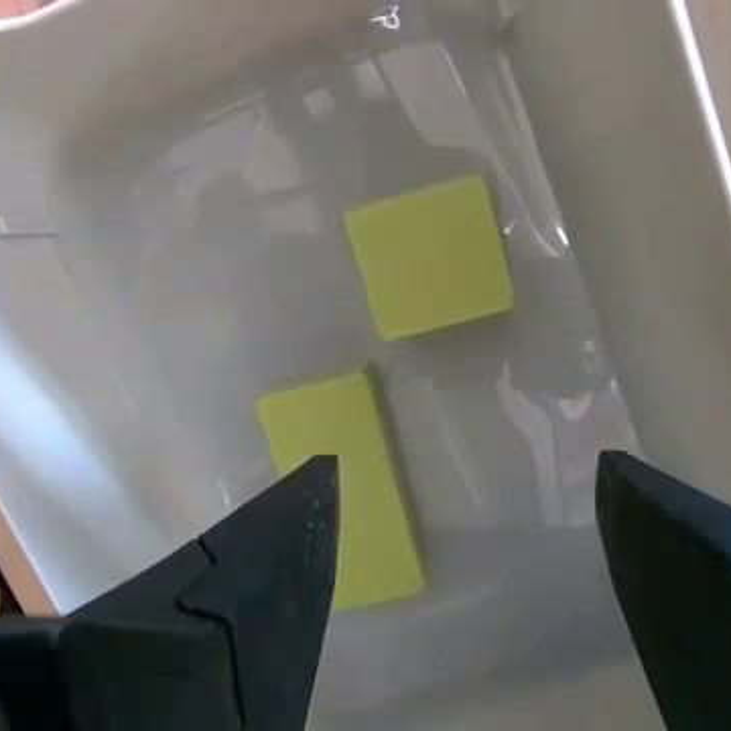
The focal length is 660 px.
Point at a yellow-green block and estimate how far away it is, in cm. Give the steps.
Location: (425, 234)
Edges: (364, 276), (501, 239)
Size in pixels = sqrt((501 - 364)^2 + (276 - 239)^2) = 142 px
True size ≈ 3.2 cm
Depth = focal length * true size / size in pixels = 660 * 3.2 / 142 = 14.9 cm
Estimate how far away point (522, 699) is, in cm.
20.8
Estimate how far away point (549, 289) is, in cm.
17.7
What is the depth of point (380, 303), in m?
0.15
